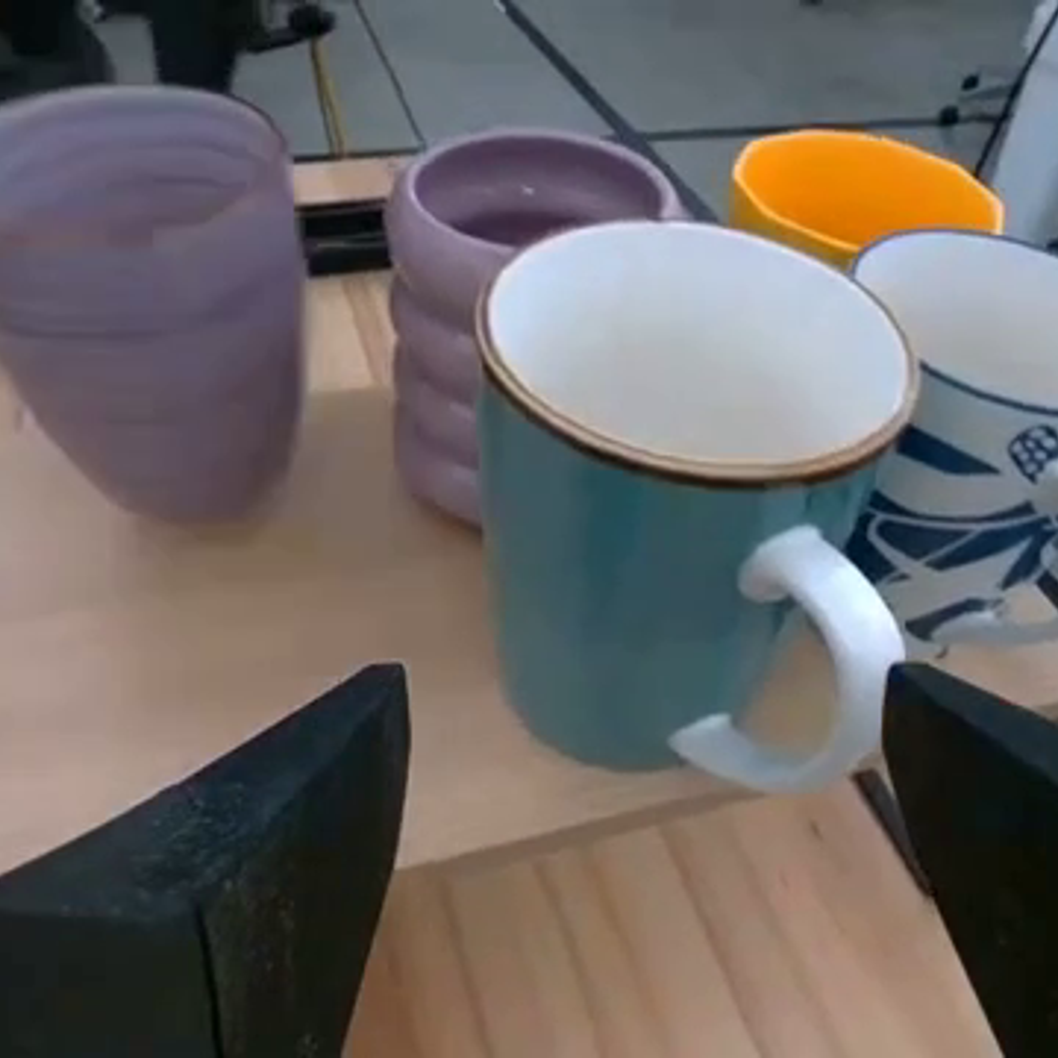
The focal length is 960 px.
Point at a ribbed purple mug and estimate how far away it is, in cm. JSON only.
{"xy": [101, 192], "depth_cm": 26.5}
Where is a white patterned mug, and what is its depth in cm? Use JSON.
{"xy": [1050, 354], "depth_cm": 26.5}
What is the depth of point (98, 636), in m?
0.282
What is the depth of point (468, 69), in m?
3.241
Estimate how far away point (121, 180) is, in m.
0.266
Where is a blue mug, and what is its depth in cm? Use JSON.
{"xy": [697, 395], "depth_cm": 19.5}
